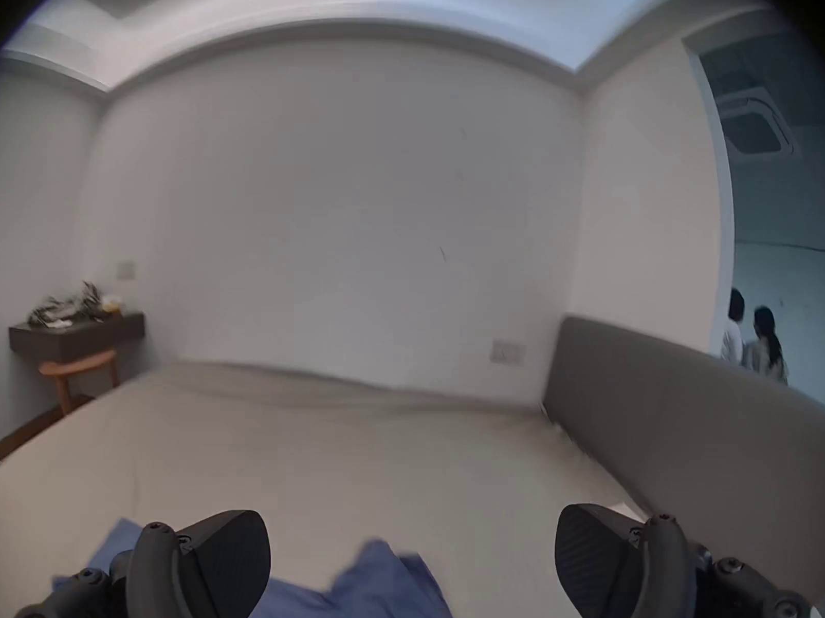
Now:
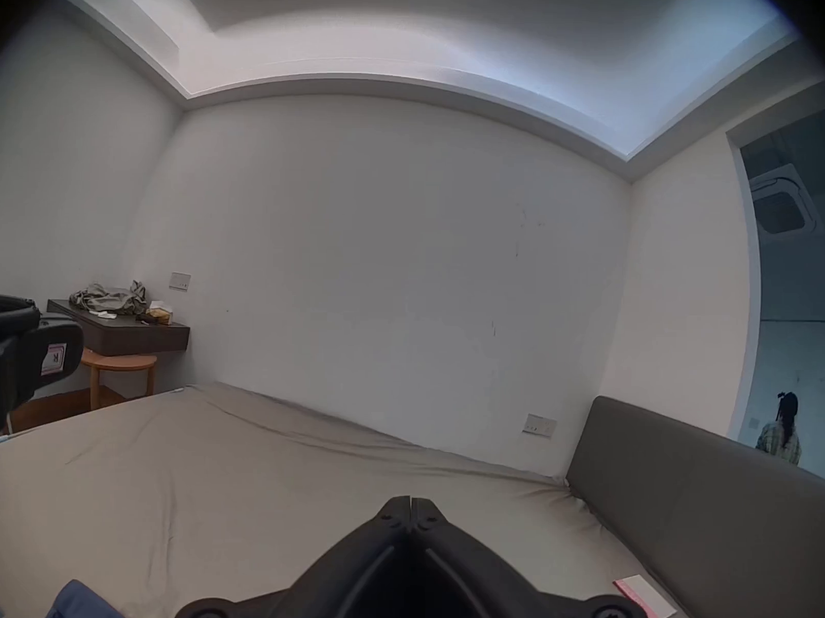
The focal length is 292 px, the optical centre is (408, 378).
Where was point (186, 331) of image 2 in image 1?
[140, 317]
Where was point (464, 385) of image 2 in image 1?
[422, 318]
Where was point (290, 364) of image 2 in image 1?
[244, 327]
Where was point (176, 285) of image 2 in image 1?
[123, 275]
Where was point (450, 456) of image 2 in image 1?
[416, 393]
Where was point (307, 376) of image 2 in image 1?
[262, 336]
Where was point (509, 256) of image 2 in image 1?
[453, 180]
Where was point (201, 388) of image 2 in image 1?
[163, 370]
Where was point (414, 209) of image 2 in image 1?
[346, 147]
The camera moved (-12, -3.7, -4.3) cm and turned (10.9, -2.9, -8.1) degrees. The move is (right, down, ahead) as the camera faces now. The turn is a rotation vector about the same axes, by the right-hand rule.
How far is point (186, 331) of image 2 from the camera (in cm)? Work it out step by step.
Match in image 1: (140, 317)
Lens distortion: too large to triangulate
Estimated depth: about 136.4 cm
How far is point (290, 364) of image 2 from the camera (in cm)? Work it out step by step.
Match in image 1: (244, 327)
Lens distortion: too large to triangulate
Estimated depth: about 140.0 cm
